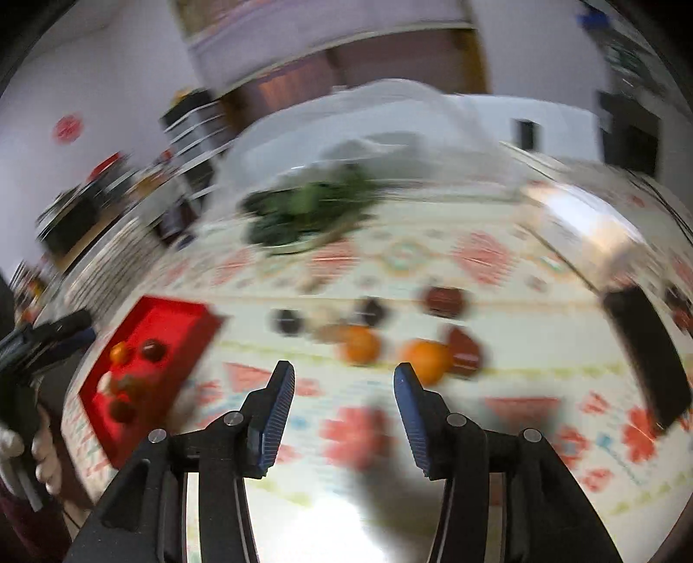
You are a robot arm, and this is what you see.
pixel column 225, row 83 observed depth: 1071 mm
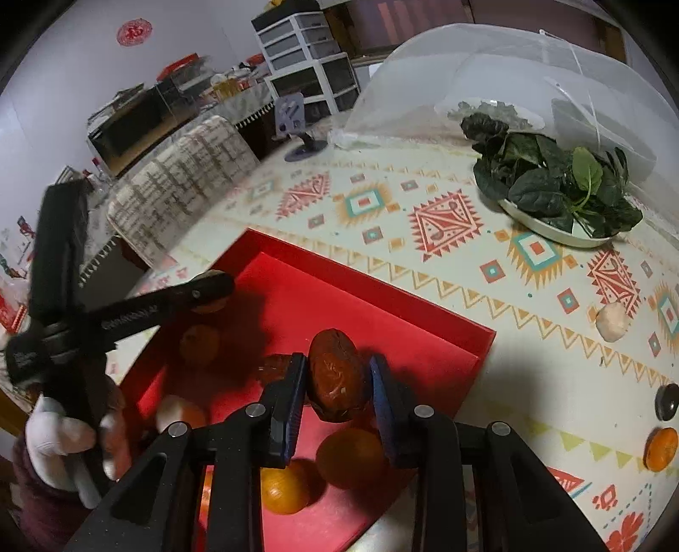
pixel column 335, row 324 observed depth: 189 mm
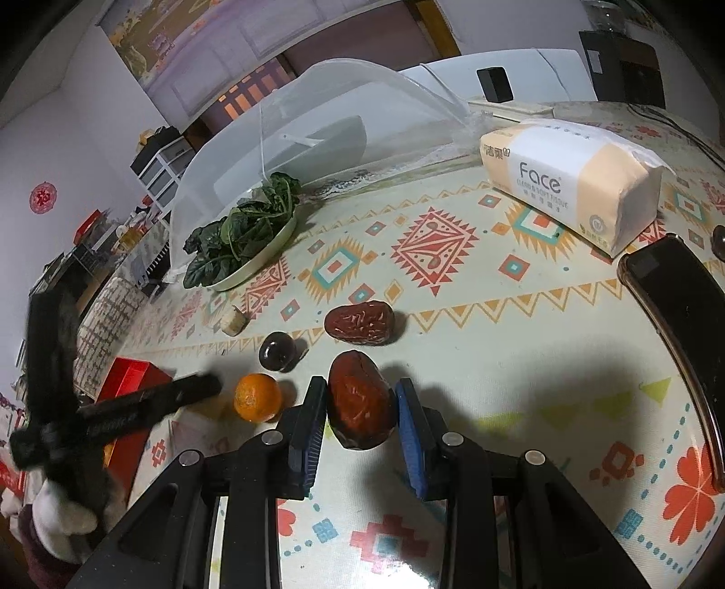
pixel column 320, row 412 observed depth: 97 mm
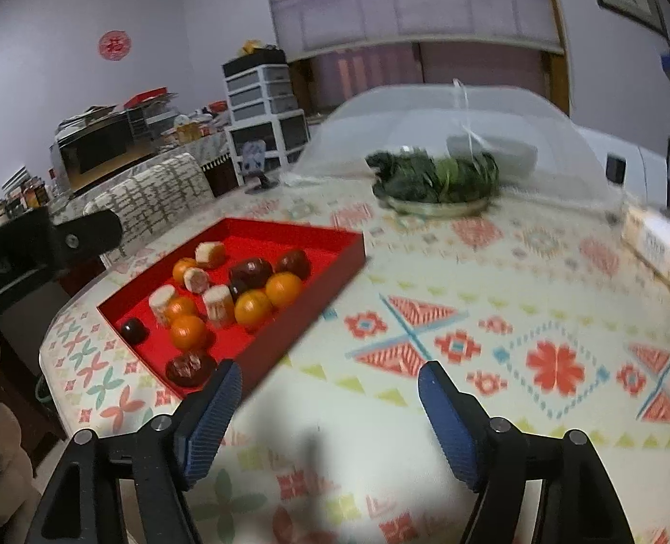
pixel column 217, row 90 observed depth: 1673 mm
